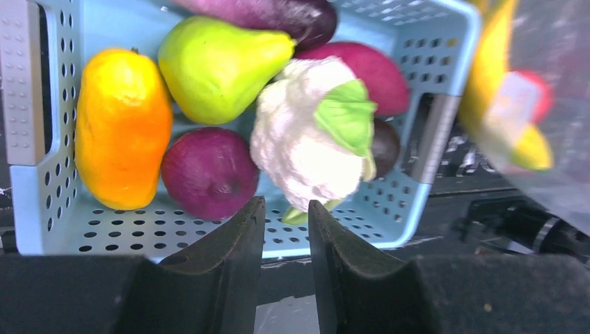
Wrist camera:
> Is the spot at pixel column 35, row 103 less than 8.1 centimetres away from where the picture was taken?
no
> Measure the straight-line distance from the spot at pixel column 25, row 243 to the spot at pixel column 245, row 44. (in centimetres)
17.2 centimetres
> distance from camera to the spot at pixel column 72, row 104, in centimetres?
19.9 centimetres
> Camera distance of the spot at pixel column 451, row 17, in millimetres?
239 millimetres
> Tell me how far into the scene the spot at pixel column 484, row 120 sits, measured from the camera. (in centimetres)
28.1 centimetres
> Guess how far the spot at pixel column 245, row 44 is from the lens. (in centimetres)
18.7 centimetres
